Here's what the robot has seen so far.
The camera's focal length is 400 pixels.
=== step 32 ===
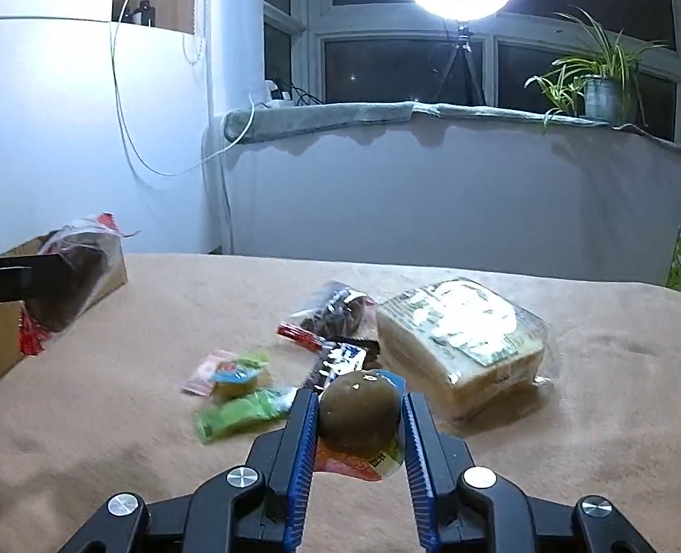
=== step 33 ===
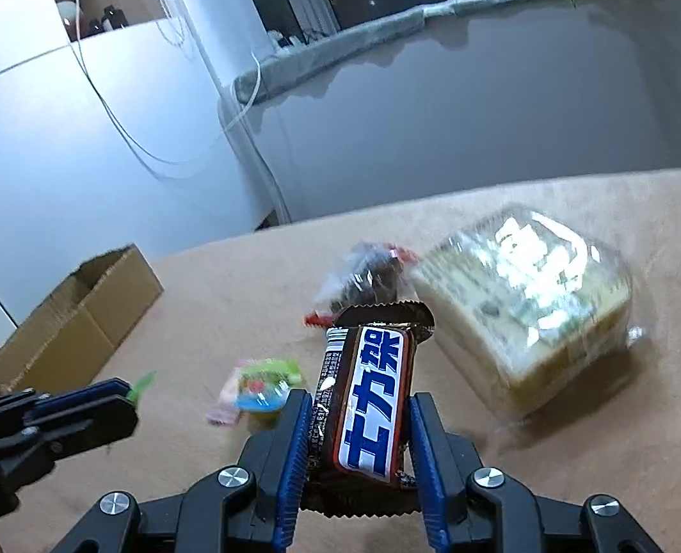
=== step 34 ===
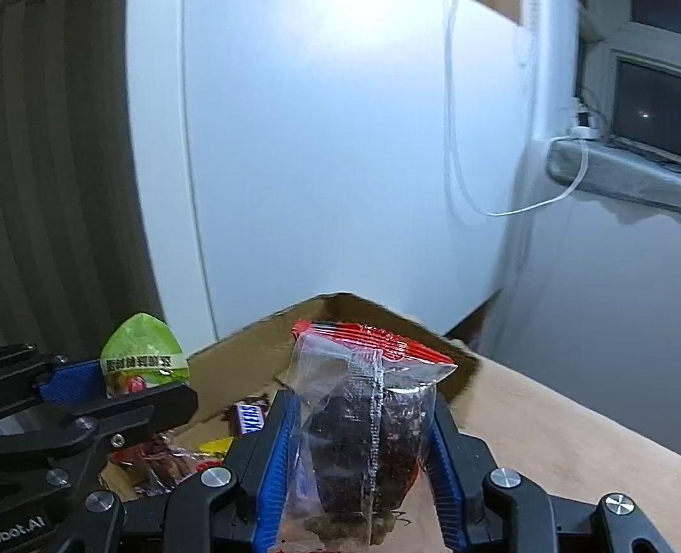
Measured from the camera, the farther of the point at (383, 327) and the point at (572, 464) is the point at (383, 327).
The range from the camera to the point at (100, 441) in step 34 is 3.9 inches.
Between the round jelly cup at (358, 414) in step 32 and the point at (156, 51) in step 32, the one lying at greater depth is the point at (156, 51) in step 32.
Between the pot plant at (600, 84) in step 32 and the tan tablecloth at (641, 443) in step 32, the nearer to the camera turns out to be the tan tablecloth.
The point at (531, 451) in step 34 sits 10.7 inches from the camera.
